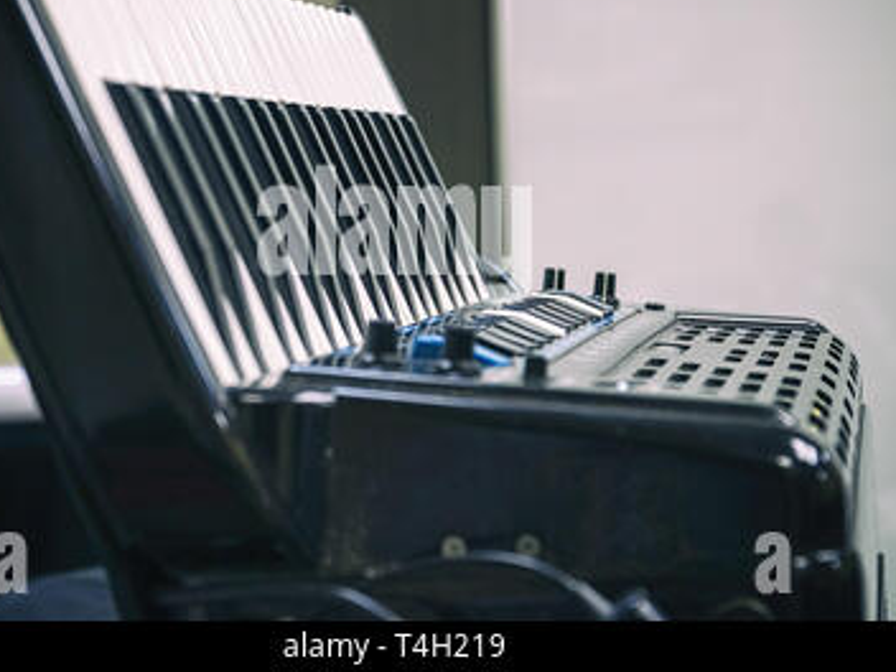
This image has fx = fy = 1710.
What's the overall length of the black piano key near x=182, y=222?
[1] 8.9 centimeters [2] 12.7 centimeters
[1]

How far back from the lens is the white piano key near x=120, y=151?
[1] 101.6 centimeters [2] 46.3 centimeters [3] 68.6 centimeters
[2]

